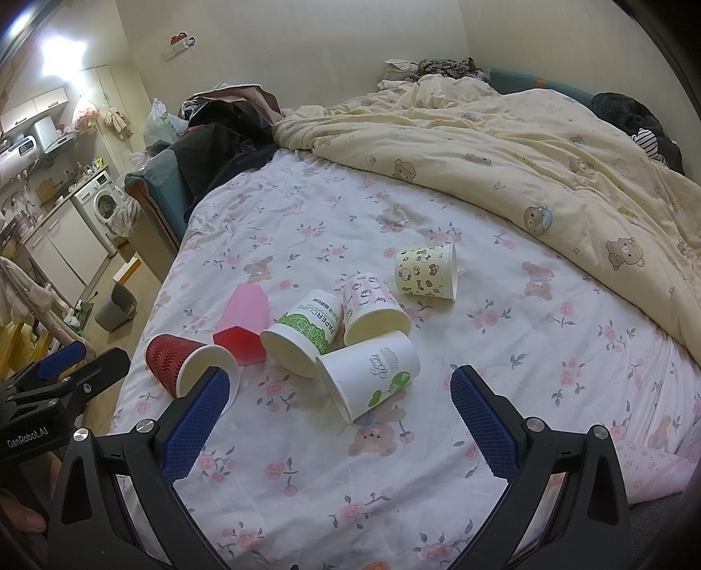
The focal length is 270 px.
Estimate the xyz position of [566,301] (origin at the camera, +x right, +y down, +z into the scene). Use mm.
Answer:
(288, 12, 251)

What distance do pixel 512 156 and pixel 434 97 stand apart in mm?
645

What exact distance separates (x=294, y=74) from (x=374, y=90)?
494 millimetres

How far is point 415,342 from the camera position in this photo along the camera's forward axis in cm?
29.5

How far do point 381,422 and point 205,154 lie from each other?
36.05 inches

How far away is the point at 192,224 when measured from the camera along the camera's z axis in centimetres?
58.6

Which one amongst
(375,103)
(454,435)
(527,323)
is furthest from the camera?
(375,103)

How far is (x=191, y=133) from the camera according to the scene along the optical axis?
699mm

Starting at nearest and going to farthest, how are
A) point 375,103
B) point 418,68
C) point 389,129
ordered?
point 389,129 → point 375,103 → point 418,68

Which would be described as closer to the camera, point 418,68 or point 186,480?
point 186,480

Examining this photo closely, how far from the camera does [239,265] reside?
18.15 inches

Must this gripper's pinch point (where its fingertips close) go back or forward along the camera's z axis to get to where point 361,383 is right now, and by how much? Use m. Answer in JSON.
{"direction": "forward", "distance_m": 0.084}

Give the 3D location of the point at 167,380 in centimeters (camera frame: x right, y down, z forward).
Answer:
(-18.9, 9.7, 24.0)

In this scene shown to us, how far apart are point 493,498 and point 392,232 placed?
1.315ft

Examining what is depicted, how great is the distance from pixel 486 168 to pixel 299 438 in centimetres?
49.6

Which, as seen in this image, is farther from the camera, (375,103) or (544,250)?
(375,103)

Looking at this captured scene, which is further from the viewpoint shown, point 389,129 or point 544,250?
point 389,129

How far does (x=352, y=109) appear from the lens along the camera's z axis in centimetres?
95.5

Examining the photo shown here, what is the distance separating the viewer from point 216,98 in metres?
0.976

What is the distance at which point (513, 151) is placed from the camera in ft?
1.411

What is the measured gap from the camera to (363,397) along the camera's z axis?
212mm

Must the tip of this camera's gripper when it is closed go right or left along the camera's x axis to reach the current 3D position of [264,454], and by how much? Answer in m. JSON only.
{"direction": "left", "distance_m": 0.078}

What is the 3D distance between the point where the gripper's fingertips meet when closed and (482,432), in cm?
7.3

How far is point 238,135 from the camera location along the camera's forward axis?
0.965 metres

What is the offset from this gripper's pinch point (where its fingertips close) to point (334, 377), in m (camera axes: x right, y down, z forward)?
(-0.005, 0.032, 0.080)

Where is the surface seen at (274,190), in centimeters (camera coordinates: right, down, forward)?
(-16.1, -25.1, 62.2)

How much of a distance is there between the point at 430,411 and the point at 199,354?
9.33 inches
